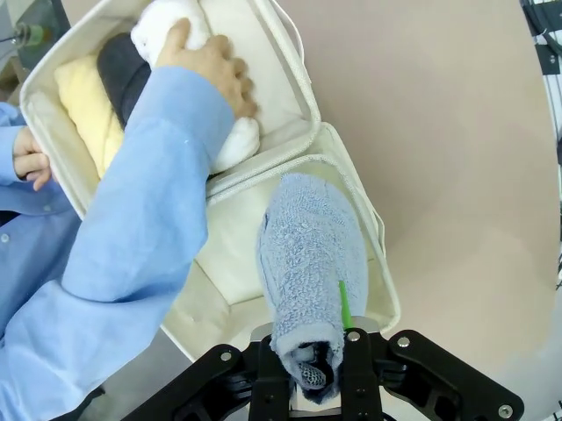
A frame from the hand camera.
Question: The point at [270, 99] — depth?
[A] 368 mm
[B] 648 mm
Answer: [A] 368 mm

Question: Say how far the point at [270, 99] is from the point at [360, 385].
[A] 346 mm
[B] 161 mm
[C] 743 mm
Answer: [A] 346 mm

Question: i need the depth for the point at [360, 385]
[A] 211 mm
[B] 344 mm
[C] 80 mm
[D] 130 mm
Answer: [C] 80 mm

Question: What's the camera's distance to the point at [212, 324]?
[A] 269 mm
[B] 457 mm
Answer: [B] 457 mm

Question: Give me the depth of the point at [551, 240].
[A] 401 mm
[B] 600 mm
Answer: [A] 401 mm

Question: Of the point at [117, 232] and the point at [386, 258], which one is farther from the camera?
[A] the point at [386, 258]
[B] the point at [117, 232]
Answer: [A] the point at [386, 258]

